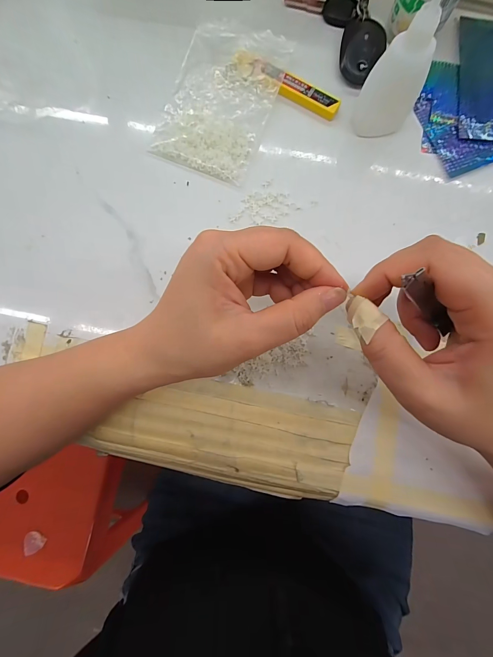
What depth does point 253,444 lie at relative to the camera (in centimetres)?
21.7

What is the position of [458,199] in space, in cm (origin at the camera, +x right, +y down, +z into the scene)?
(17.9, -10.9, 24.6)

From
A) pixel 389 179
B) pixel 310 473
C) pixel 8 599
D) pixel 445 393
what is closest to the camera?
pixel 445 393

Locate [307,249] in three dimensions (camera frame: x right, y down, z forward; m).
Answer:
(0.031, -0.040, 0.147)

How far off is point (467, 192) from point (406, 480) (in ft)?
0.792

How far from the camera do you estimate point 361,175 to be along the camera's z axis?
250 mm

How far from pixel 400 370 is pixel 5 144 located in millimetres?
551

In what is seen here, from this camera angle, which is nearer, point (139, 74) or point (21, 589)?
point (21, 589)

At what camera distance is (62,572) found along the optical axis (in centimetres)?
49.9

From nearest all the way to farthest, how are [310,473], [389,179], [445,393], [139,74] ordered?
[445,393], [310,473], [389,179], [139,74]

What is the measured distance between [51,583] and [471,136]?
0.829m

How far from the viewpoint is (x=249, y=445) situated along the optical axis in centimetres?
21.7

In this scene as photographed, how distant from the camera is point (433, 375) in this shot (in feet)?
0.454

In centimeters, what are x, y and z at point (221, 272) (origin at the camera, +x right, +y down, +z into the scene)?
(-1.3, -2.8, 14.4)

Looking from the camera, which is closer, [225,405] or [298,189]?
[225,405]

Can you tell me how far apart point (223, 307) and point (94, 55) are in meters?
0.532

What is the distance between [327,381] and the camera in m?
0.230

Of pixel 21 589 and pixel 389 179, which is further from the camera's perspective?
pixel 21 589

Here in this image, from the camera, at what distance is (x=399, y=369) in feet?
0.459

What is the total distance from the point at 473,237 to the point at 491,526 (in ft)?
0.732

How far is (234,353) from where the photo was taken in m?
0.147

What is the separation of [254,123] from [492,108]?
0.676ft

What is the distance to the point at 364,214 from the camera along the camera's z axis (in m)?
0.245
